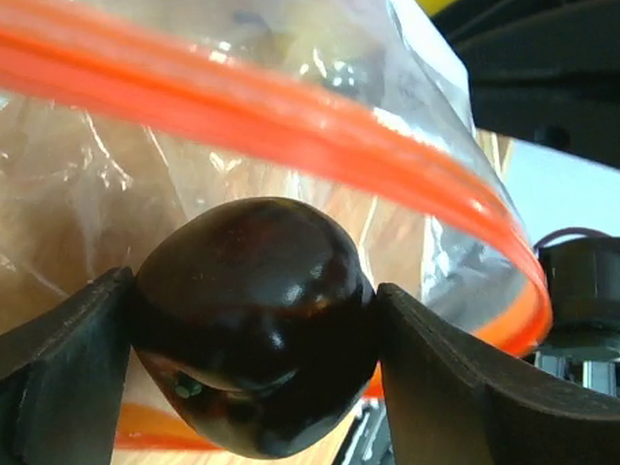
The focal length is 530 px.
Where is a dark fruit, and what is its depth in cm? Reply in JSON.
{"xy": [252, 310], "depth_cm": 10.8}
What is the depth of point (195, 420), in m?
0.122
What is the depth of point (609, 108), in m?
0.144
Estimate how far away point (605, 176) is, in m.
0.657
